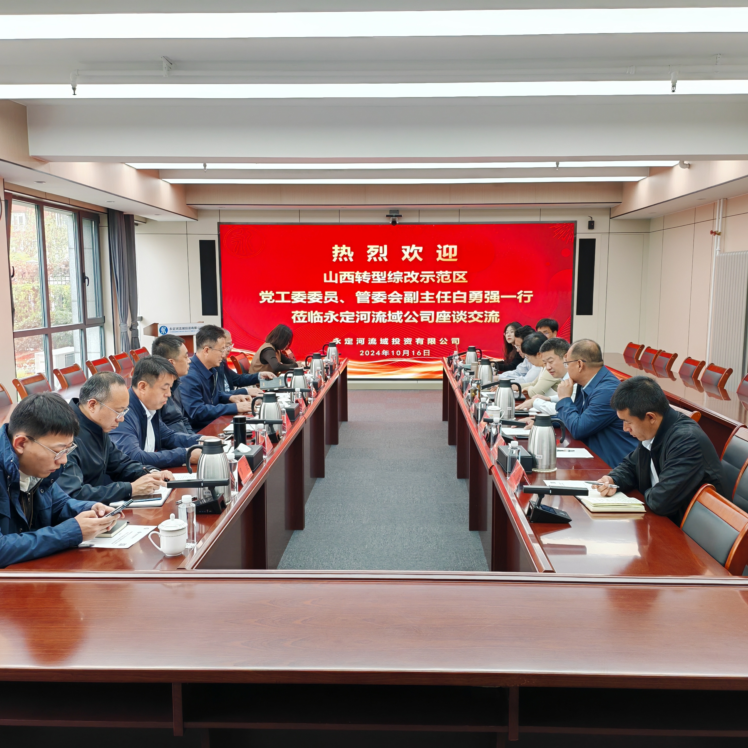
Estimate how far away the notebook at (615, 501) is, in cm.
333.2
